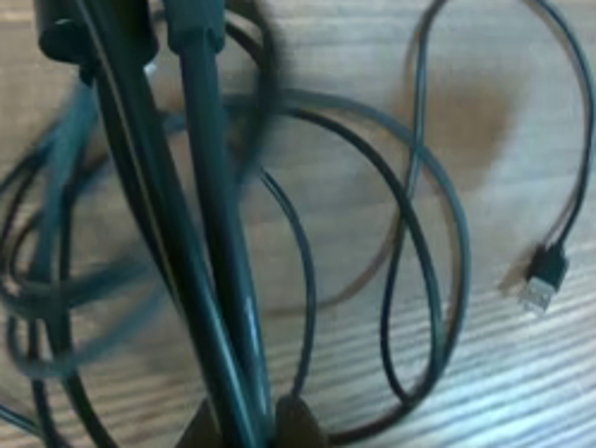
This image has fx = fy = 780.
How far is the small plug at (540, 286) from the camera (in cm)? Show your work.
True span ≈ 3.1 cm
Endpoints: (533, 309), (553, 248)
Span in the image = √((553 − 533)² + (309 − 248)²) = 64 px
Distance from the camera = focal length × true span / span in the image = 780 × 3.1 / 64 = 37.8 cm
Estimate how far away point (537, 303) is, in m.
0.366
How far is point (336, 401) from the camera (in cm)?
31.1
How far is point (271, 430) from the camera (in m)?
0.082
